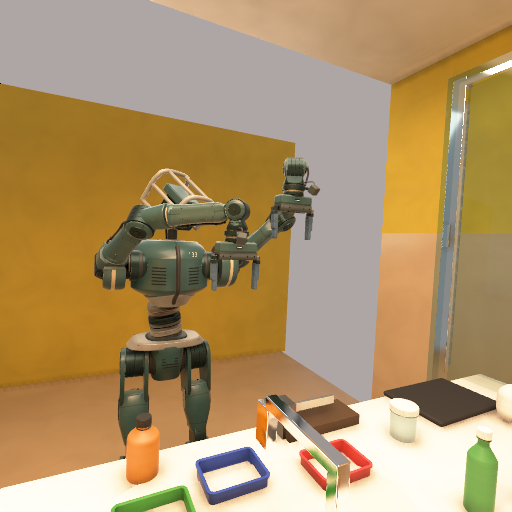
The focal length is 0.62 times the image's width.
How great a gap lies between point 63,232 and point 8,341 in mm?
1055

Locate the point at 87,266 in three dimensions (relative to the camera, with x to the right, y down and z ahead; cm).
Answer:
(-159.8, 10.0, 308.3)

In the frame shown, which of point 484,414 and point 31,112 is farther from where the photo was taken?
point 31,112

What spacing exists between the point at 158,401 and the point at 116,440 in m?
0.553

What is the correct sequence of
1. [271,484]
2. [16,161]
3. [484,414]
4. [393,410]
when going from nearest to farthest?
[271,484] → [393,410] → [484,414] → [16,161]

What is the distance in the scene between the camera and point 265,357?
3868 mm

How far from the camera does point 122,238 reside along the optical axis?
100.0 cm

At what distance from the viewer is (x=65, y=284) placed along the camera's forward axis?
3.013 meters

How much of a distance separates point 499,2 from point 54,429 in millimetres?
3579

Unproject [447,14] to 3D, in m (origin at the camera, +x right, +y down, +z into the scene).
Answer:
(0.941, -1.186, 1.597)

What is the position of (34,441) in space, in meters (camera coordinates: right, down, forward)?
(-1.463, 1.225, 2.148)

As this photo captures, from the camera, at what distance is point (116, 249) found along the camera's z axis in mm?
1046

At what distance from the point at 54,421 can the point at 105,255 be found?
2032mm

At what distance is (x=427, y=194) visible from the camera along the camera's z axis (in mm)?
2053

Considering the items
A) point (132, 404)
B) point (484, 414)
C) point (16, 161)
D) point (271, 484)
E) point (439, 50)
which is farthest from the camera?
point (16, 161)

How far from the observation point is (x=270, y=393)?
296.6cm

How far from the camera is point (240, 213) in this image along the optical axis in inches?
34.06

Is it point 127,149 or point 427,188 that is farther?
point 127,149

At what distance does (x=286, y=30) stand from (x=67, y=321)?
9.687 ft

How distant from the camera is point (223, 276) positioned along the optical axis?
4.227 feet

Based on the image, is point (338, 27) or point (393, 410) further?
point (338, 27)

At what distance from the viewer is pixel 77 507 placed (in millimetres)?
621

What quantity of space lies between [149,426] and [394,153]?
7.441ft
